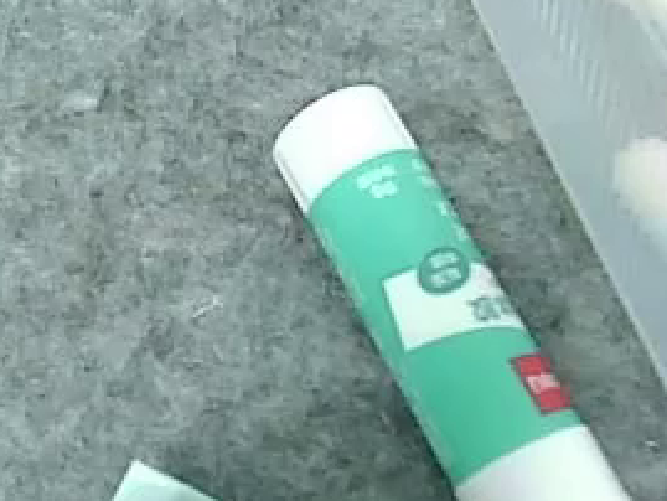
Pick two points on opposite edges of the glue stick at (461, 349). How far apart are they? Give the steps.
Physical size ≈ 1.9 cm
Opposite edges: (399, 385), (517, 317)
Size in pixels = √((517 - 399)² + (385 - 317)²) = 136 px
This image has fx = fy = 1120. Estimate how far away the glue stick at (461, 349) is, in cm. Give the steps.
Distance from the camera = focal length × physical size / size in pixels = 1120 × 1.9 / 136 = 15.6 cm
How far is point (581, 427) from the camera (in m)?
0.150
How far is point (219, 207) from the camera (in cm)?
18.2
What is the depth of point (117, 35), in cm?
19.5
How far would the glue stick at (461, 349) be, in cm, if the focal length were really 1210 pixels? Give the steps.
Distance from the camera = focal length × physical size / size in pixels = 1210 × 1.9 / 136 = 16.9 cm
